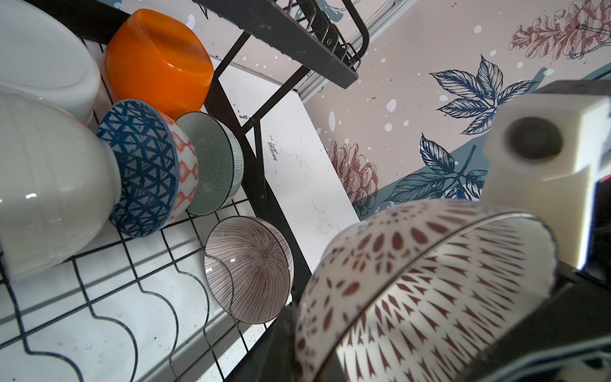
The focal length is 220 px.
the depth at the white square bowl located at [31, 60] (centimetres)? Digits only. 16.8
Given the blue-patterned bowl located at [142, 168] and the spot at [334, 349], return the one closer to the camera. spot at [334, 349]
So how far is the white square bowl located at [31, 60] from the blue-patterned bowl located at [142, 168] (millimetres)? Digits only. 111
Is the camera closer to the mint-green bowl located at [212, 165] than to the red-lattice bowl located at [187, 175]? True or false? False.
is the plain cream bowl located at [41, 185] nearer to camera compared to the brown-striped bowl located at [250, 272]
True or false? True.
